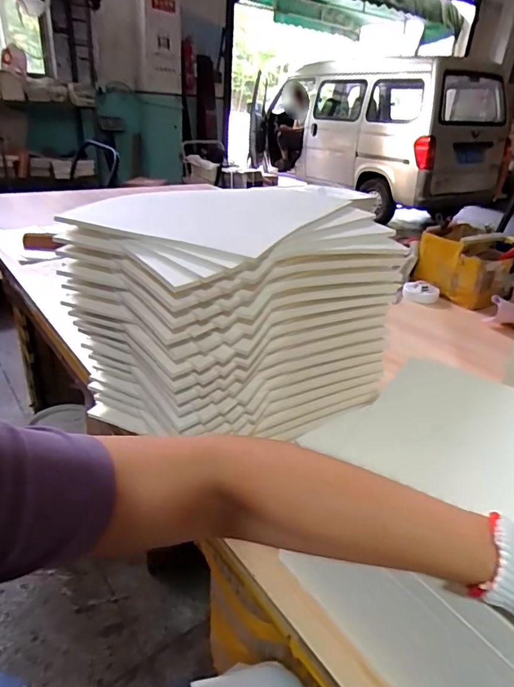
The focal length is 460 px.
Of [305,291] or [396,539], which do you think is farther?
[305,291]

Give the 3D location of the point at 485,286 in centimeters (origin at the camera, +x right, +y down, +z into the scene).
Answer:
(60.3, -15.1, 120.9)

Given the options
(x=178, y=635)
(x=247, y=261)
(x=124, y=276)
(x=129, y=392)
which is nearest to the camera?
(x=247, y=261)

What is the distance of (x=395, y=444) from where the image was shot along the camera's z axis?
0.567m

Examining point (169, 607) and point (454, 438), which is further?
point (169, 607)

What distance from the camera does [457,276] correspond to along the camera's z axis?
3.940 feet

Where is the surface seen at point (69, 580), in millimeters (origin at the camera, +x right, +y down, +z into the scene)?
(-573, 722, 1421)

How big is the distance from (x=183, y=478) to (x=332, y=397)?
16.77 inches

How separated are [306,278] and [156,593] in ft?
4.090

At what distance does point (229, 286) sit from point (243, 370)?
0.362ft

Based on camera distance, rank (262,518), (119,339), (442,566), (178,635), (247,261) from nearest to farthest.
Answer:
(442,566) < (262,518) < (247,261) < (119,339) < (178,635)

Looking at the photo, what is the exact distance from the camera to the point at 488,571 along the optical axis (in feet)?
0.914

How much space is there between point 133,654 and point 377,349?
1.134 metres

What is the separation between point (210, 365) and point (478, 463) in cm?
33.2

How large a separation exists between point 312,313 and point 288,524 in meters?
0.339

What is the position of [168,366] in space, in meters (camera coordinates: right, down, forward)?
(-0.097, 0.025, 0.504)

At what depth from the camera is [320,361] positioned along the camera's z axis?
2.174 ft

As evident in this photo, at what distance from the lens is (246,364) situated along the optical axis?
0.529 m

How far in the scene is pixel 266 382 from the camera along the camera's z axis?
1.977 ft

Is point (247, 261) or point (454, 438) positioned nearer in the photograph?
point (247, 261)

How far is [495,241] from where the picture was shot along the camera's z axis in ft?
4.330

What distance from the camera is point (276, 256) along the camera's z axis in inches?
20.15

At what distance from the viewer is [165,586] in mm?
1437
